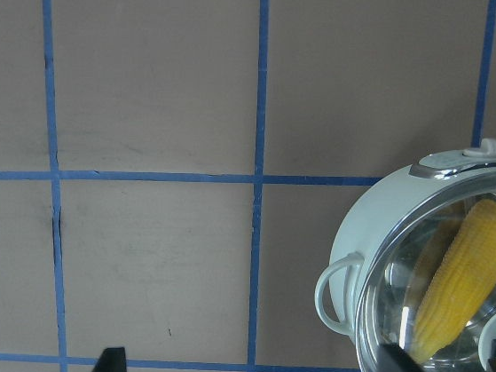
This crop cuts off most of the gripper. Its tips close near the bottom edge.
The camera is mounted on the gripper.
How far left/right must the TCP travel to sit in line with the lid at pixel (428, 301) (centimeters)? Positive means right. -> +20.1
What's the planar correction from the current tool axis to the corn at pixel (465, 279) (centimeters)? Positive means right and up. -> +22.3, -3.4
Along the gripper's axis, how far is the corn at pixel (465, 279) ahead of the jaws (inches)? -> 8.8
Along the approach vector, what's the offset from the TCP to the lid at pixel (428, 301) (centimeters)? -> 24.7
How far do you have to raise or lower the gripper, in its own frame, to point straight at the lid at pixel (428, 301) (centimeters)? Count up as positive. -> -6.4
